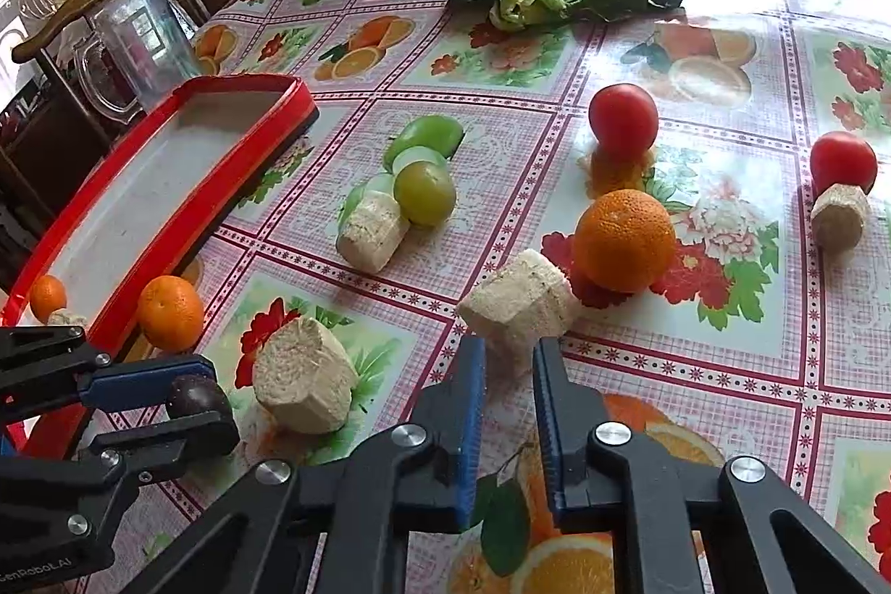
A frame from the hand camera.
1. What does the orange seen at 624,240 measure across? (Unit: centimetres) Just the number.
3.3
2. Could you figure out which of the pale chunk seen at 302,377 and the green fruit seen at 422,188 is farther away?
green fruit
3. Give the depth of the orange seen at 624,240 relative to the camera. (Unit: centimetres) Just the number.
13.6
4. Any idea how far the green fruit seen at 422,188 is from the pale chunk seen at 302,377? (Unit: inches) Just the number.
3.4
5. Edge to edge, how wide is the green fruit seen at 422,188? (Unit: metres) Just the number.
0.023
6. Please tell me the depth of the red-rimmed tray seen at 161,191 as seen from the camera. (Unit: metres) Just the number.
0.260
